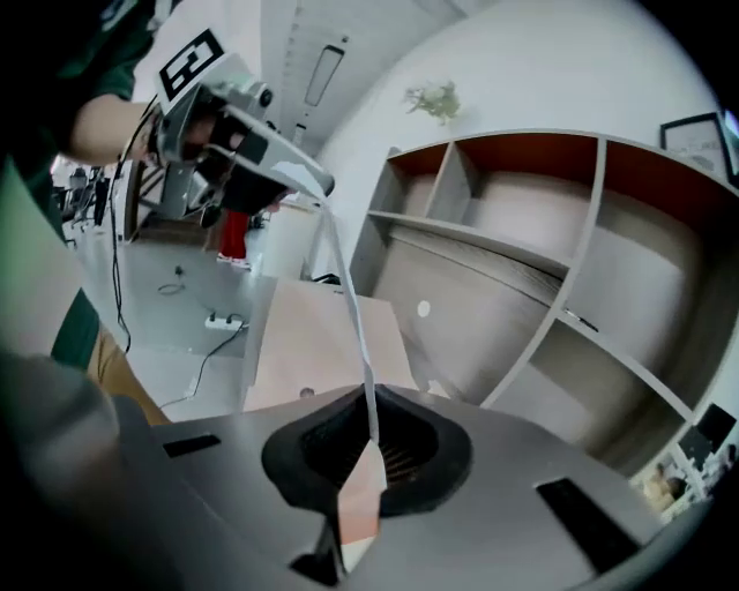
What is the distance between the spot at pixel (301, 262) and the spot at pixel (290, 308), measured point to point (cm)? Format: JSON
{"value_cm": 94.0}
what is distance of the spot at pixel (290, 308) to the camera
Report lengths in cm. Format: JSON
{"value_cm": 35.6}
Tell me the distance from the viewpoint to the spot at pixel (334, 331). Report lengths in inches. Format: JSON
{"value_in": 14.9}
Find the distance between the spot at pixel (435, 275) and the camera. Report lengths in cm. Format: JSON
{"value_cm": 47.8}
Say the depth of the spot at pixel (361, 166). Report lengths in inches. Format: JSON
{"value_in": 39.9}
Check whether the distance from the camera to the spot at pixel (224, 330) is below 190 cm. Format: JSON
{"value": true}
